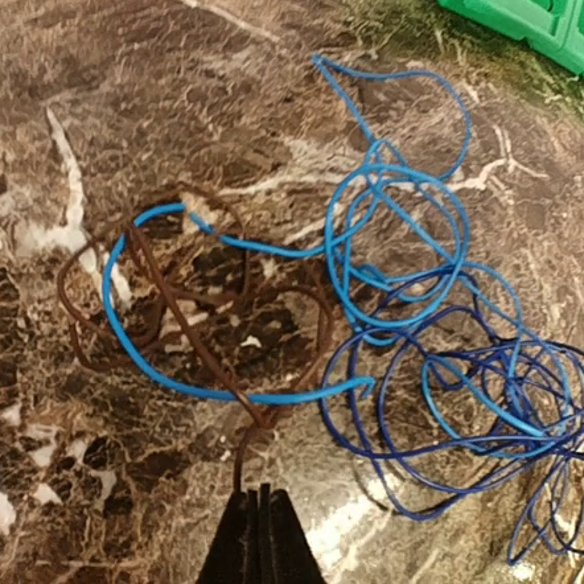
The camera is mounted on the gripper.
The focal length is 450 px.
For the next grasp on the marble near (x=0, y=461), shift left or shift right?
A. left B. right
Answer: A
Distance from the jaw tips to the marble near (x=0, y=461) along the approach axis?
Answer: 0.8 cm
